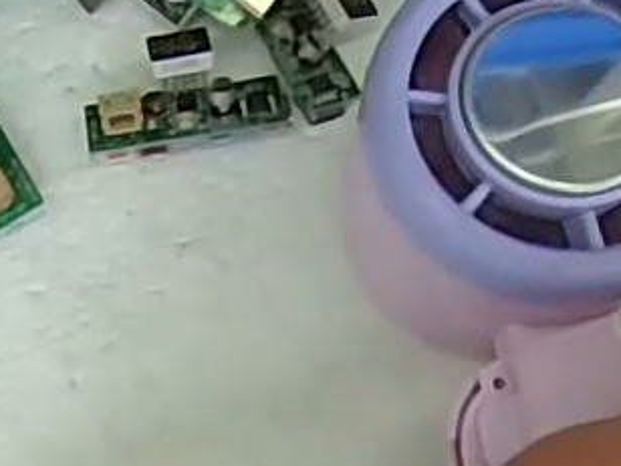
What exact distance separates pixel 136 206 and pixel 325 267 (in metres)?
0.038

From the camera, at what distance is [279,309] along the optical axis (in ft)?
0.736

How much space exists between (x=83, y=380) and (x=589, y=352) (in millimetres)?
90

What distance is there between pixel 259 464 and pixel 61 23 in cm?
9.6

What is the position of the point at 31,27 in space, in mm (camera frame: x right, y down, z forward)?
(-57, -42, 236)

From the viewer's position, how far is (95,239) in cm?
22.4

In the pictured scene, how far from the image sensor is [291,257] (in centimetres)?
22.7

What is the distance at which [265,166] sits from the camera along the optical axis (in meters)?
0.230

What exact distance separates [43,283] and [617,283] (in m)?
0.105

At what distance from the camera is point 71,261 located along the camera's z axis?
22.3 centimetres

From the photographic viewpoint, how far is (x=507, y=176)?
175 mm

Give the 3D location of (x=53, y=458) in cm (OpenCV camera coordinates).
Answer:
(-4.7, 4.1, 21.1)

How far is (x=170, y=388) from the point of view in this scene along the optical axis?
8.57 inches

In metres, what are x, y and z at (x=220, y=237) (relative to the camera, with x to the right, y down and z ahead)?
(-0.018, 0.001, 0.227)

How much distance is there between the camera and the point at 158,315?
0.725ft

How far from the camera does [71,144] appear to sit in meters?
0.229
